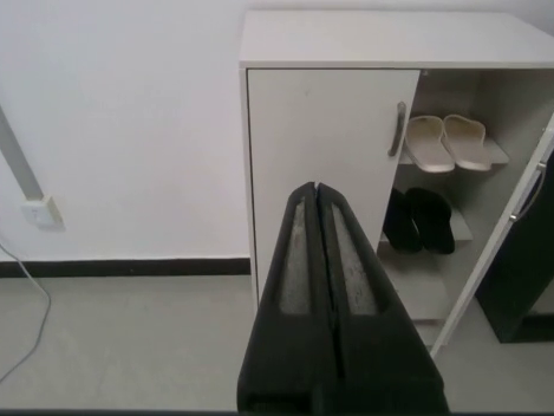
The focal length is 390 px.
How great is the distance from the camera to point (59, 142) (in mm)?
967

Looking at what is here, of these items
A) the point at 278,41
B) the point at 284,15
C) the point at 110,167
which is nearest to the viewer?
the point at 278,41

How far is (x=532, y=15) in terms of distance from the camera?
813mm

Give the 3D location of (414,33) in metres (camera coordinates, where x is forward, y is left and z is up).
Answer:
(0.663, -0.234, 0.298)

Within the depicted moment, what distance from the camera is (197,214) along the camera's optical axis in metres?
1.13

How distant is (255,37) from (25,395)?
3.406 ft

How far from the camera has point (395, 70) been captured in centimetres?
56.5

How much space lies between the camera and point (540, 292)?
3.039 ft

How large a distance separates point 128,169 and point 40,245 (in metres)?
0.43

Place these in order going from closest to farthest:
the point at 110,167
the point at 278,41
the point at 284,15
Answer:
1. the point at 278,41
2. the point at 284,15
3. the point at 110,167

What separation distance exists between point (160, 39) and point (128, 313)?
79.0cm

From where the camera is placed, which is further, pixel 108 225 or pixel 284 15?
pixel 108 225

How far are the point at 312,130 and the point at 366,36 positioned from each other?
0.622 feet

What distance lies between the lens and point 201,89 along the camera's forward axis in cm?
88.6

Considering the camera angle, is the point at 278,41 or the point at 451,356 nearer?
the point at 278,41

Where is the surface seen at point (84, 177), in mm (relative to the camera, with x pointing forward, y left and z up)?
(1036, 509, 79)

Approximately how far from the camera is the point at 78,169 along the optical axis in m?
1.02

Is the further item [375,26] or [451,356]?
[451,356]

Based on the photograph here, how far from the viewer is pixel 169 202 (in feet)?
3.60

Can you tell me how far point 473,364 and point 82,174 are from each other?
1184 mm

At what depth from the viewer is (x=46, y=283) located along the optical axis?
49.93 inches

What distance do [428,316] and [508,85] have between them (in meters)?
0.58

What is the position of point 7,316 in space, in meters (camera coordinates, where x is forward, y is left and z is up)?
(1.177, 0.811, -0.326)
